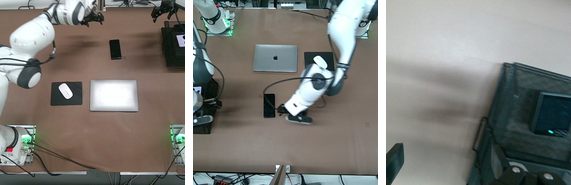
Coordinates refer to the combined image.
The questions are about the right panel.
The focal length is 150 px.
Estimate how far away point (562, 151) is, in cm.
37.7
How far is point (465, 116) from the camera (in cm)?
35.9
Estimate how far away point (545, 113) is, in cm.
27.3
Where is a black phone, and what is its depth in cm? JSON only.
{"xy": [555, 114], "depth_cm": 27.4}
